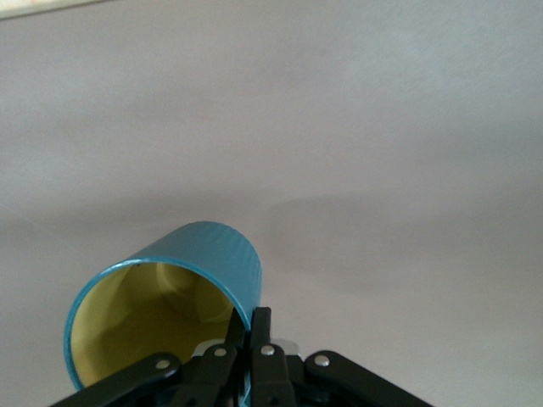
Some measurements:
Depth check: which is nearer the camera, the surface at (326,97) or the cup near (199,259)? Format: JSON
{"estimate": "cup near (199,259)"}
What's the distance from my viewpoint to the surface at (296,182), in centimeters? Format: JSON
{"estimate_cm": 32.2}
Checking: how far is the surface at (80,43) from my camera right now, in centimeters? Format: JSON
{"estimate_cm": 29.8}
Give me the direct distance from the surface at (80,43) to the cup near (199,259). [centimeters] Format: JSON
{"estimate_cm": 27.4}
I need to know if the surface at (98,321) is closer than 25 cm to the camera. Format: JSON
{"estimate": true}
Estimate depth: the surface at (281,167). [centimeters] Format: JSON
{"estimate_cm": 31.9}
